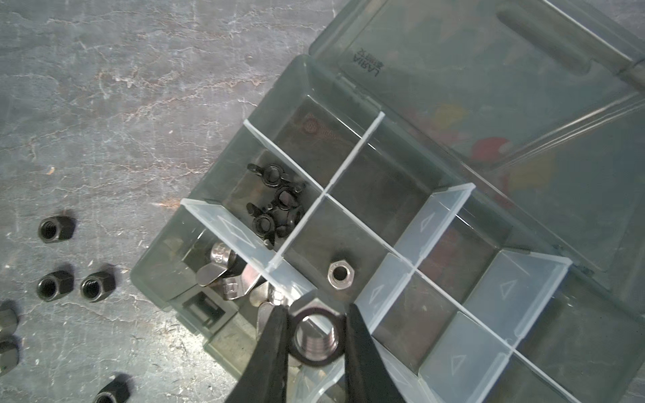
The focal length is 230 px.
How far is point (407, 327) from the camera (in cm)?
19.3
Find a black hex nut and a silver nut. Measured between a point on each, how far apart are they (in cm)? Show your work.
Black hex nut: at (99, 284), depth: about 19.4 cm
Silver nut: at (341, 272), depth: about 19.6 cm
Gap in the image plane: about 20.8 cm
Depth gap = 19.6 - 19.4 = 0.2 cm
Straight-line distance = sqrt(gap in the image plane^2 + depth gap^2) = sqrt(20.8^2 + 0.2^2) = 20.8 cm
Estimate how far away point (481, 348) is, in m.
0.152
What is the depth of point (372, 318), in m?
0.146
